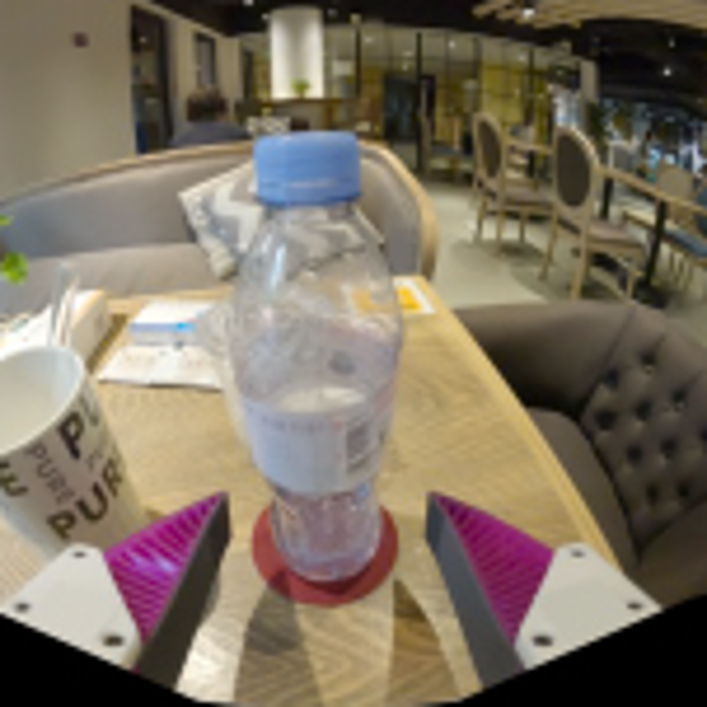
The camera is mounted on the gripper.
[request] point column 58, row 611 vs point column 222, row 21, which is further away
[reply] point column 222, row 21
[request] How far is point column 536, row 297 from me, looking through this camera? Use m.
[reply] 2.19
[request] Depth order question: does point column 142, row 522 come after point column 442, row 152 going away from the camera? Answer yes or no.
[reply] No.
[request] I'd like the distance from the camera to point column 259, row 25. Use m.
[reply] 4.21
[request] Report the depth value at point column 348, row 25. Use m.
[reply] 4.27
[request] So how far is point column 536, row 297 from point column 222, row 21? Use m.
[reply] 5.38
